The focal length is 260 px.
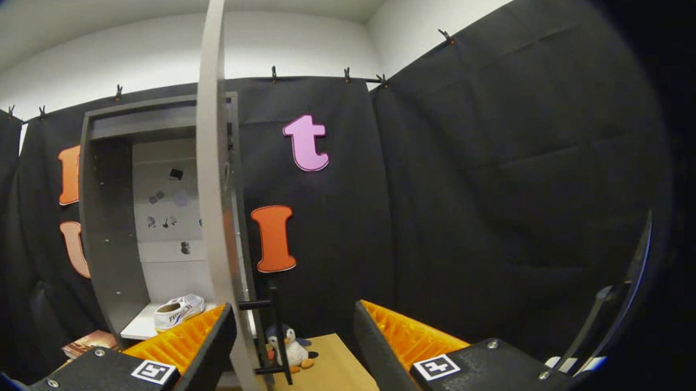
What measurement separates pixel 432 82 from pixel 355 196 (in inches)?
24.67

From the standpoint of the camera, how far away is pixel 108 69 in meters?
0.815

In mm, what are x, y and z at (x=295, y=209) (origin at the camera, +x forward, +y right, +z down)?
(968, -195, 59)

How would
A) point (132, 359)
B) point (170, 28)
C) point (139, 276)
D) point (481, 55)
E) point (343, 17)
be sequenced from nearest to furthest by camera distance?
point (132, 359) → point (139, 276) → point (481, 55) → point (170, 28) → point (343, 17)

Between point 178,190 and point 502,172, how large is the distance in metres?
1.021

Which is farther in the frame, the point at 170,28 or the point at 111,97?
the point at 170,28

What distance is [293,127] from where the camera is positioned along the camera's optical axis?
1.002 meters

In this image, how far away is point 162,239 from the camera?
0.637 metres

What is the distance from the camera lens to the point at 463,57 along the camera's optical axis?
762mm

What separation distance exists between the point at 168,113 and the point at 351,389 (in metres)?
0.975

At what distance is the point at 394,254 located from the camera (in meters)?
1.093

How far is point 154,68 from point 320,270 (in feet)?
4.741

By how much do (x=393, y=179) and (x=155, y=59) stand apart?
1450 mm

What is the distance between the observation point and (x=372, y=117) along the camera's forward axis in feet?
3.721

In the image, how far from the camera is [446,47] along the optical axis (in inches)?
32.76

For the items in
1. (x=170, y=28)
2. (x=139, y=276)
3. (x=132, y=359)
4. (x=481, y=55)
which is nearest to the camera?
(x=132, y=359)

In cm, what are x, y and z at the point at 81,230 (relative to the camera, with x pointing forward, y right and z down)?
(31.8, -53.6, 8.4)

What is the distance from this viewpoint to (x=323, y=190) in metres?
1.014

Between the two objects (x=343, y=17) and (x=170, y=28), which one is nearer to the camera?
(x=170, y=28)

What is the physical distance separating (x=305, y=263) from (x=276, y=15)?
176.6 cm

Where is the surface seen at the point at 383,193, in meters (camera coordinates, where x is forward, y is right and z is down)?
(1.089, 0.150, -0.008)

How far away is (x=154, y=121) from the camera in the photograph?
0.441 meters
